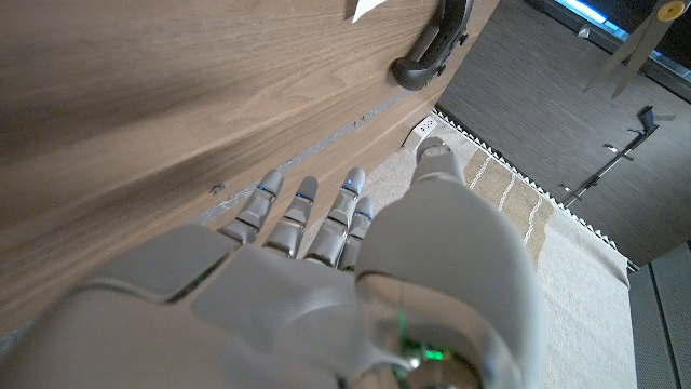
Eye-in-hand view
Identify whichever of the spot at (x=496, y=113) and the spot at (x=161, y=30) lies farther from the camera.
The spot at (x=496, y=113) is the more distant one.
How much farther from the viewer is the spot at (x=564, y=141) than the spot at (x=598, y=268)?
About 62.3 cm.
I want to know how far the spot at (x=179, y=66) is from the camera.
I'd say 13.5 cm.
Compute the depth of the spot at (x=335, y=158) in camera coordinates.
The spot at (x=335, y=158) sits about 41.5 cm away.
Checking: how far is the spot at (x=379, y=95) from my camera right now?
I'd estimate 39.4 cm.
